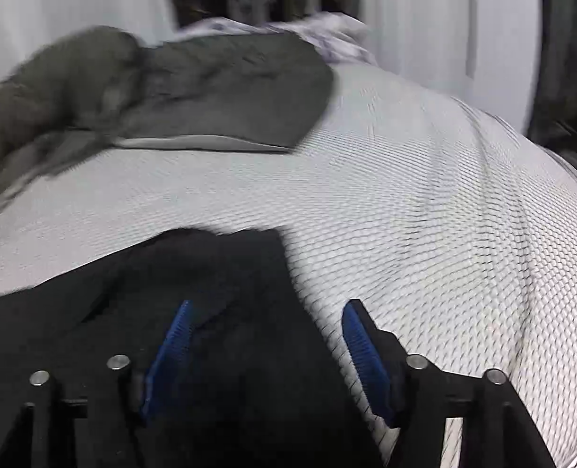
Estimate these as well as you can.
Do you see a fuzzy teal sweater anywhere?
no
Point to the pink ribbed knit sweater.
No pink ribbed knit sweater in view, so I can't say.
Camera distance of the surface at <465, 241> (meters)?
0.238 meters
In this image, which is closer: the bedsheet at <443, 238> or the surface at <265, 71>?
the bedsheet at <443, 238>
